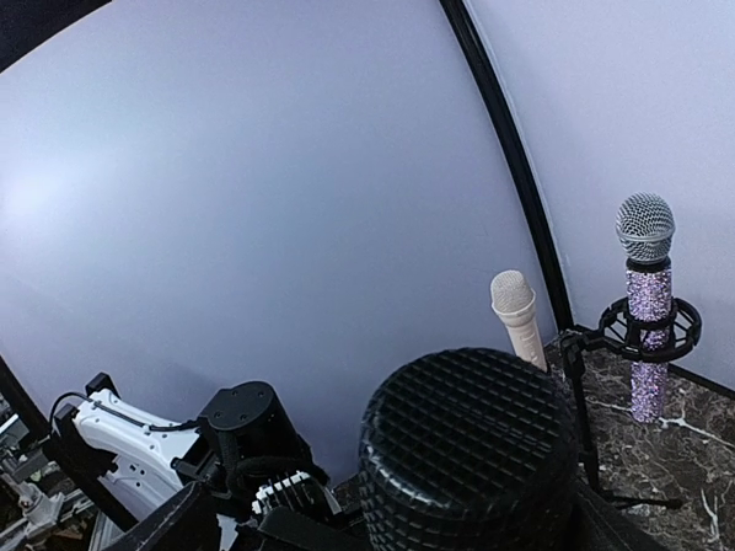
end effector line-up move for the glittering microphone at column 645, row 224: 20.1 centimetres to the right; 1.8 centimetres up
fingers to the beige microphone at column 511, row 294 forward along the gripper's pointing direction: 33.0 centimetres
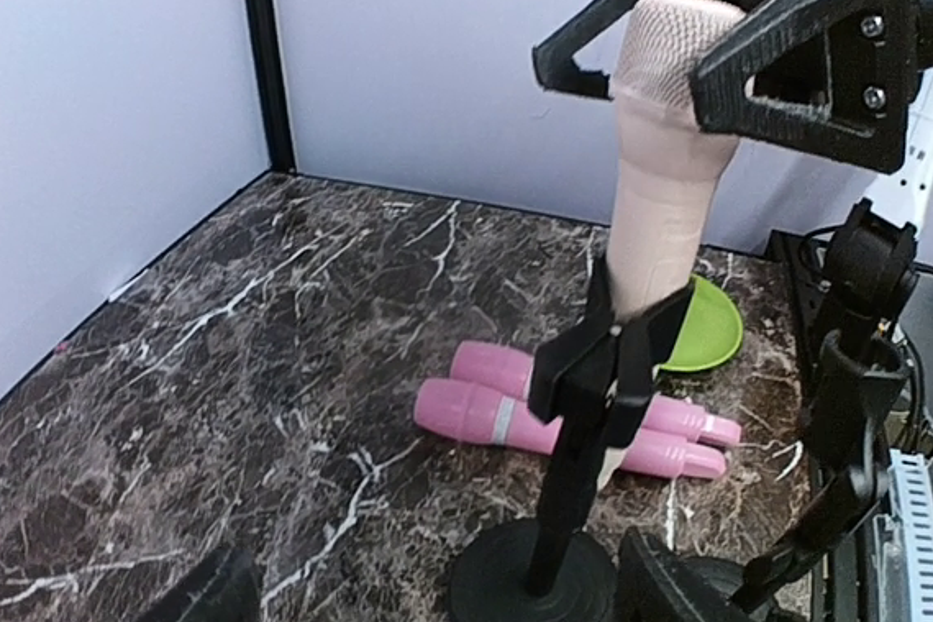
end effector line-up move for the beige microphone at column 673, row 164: 7.1 centimetres to the right; 5.4 centimetres up
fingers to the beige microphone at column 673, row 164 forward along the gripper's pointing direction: 9.2 centimetres
